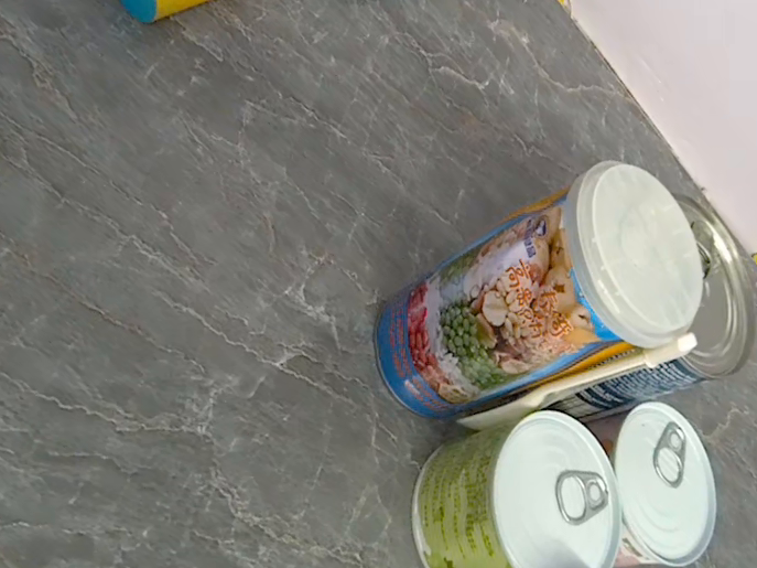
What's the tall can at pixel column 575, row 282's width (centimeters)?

6.0 centimeters

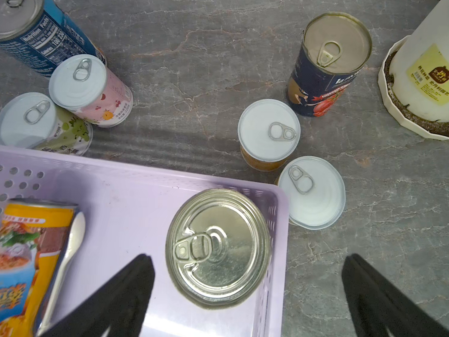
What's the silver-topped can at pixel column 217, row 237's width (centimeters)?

8.5 centimeters

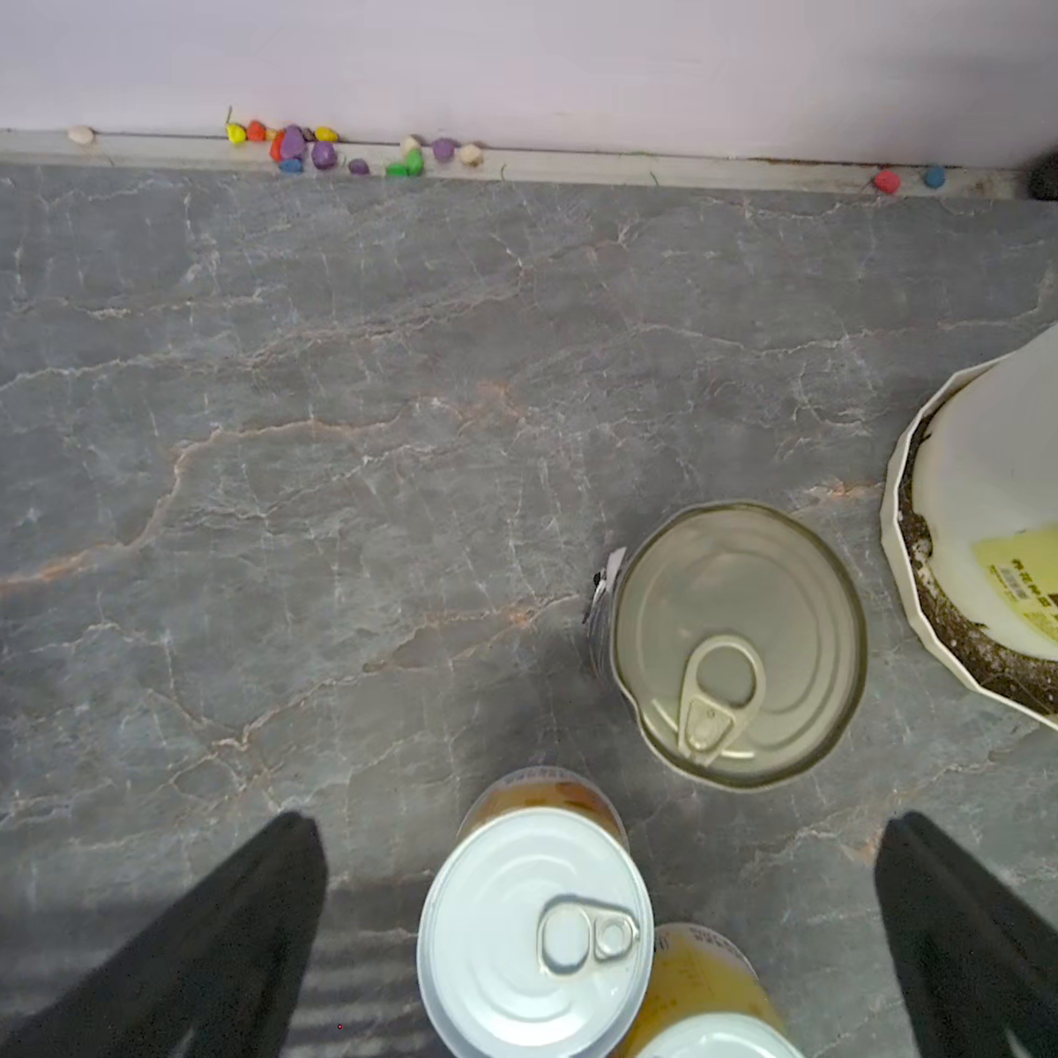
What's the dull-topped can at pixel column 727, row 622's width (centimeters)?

7.1 centimeters

